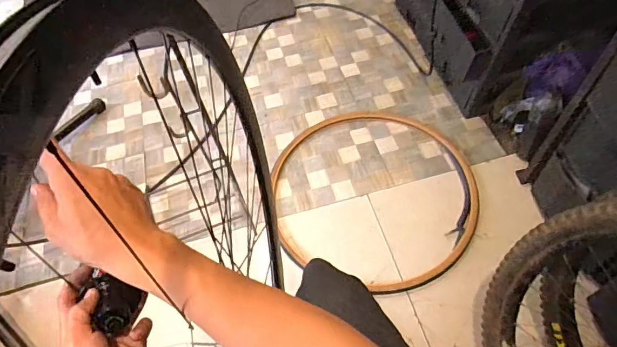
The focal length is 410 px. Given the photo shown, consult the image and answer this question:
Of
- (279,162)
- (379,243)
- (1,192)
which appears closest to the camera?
(1,192)

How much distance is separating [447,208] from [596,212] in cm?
55.4

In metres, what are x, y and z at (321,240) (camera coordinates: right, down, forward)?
(0.040, 0.211, 1.298)

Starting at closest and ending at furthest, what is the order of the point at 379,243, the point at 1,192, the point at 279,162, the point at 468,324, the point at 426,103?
the point at 1,192
the point at 468,324
the point at 379,243
the point at 279,162
the point at 426,103

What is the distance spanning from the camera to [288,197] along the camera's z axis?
1352 mm

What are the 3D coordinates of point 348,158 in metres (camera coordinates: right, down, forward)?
(0.138, -0.051, 1.416)

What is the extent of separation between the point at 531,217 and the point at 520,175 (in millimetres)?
179

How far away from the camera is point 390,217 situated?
1284 mm

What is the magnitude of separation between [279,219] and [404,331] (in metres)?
0.503

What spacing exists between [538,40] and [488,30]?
0.516 feet

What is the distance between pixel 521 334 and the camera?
1065 millimetres

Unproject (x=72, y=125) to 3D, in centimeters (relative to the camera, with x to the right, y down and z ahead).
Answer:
(-87.5, -17.7, 153.3)

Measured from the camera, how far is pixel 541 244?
84.3 cm

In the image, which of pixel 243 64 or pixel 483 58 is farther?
pixel 243 64

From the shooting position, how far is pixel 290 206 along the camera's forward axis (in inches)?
52.81

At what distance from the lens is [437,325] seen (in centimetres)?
109.3

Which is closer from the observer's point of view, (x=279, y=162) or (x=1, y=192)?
(x=1, y=192)

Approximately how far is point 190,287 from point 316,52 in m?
1.502

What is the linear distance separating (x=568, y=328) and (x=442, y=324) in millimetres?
287

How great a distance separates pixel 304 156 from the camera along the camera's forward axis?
4.694ft

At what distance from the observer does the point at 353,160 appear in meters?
1.412

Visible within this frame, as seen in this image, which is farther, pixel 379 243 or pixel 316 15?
pixel 316 15

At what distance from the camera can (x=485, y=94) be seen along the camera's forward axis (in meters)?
1.408
